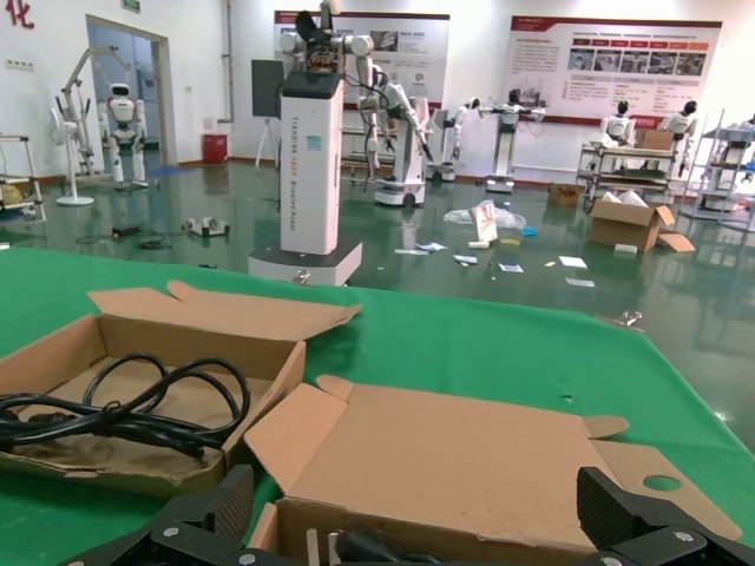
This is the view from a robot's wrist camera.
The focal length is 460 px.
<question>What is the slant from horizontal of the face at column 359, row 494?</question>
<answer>Roughly 16 degrees</answer>
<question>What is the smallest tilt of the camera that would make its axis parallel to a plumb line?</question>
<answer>Roughly 70 degrees</answer>
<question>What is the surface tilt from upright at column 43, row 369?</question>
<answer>Roughly 9 degrees</answer>
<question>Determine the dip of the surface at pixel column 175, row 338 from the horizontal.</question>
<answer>Roughly 84 degrees</answer>
